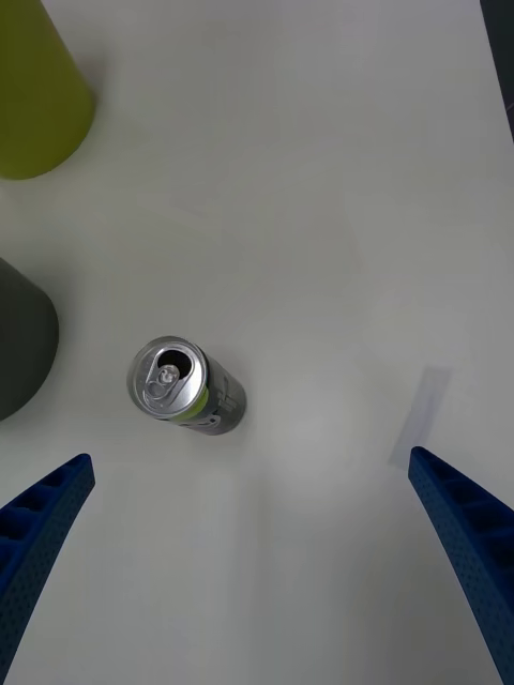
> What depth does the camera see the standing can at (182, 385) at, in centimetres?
The depth of the standing can at (182, 385) is 25.5 cm.
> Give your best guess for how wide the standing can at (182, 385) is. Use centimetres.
Side to side, the width of the standing can at (182, 385) is about 4.9 cm.
